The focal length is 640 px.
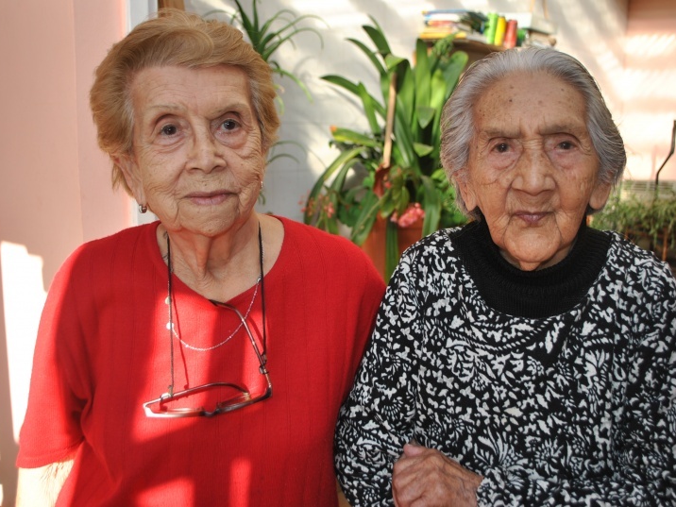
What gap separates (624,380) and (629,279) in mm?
170

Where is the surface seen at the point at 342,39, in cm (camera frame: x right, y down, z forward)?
(3, -140, 421)

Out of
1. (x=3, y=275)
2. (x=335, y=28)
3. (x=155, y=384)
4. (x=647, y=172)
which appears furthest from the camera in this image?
(x=647, y=172)

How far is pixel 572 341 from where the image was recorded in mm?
1112

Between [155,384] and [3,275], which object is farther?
[3,275]

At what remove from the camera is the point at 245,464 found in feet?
4.16

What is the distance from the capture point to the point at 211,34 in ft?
4.10

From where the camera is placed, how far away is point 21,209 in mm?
2384

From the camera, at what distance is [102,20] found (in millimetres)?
2051

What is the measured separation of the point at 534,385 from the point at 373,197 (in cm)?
265

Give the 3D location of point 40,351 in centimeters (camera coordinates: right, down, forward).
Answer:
(-62, 20, 132)

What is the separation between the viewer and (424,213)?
11.5 feet

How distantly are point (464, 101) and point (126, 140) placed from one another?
2.20ft

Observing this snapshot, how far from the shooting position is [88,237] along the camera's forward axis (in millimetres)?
2228

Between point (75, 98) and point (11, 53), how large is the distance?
377 millimetres

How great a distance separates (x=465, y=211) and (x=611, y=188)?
0.27 m

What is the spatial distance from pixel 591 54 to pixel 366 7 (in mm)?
3453

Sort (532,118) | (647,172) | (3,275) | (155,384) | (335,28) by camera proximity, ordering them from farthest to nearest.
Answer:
(647,172), (335,28), (3,275), (155,384), (532,118)

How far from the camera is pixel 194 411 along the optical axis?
125 cm

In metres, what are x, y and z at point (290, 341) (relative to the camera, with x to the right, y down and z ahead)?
(-0.10, 0.18, 1.35)

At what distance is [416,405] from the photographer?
48.2 inches

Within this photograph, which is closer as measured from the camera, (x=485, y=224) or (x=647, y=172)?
(x=485, y=224)

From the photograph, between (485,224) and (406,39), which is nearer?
(485,224)
